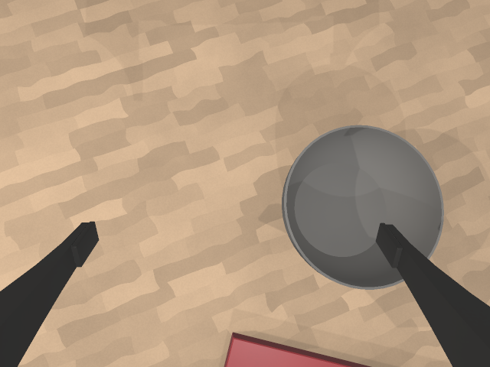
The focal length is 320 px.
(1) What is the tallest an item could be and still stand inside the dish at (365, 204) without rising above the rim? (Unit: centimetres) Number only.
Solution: 3
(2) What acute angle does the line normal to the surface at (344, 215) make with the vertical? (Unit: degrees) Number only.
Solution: 0
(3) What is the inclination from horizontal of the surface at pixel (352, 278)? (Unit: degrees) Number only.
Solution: 75
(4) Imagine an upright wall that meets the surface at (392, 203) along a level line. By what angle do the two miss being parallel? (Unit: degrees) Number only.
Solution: 36
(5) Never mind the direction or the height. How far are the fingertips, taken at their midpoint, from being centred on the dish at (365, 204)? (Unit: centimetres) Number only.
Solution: 6
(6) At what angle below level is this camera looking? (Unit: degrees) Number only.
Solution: 80
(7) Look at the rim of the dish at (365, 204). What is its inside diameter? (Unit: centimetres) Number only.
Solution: 8
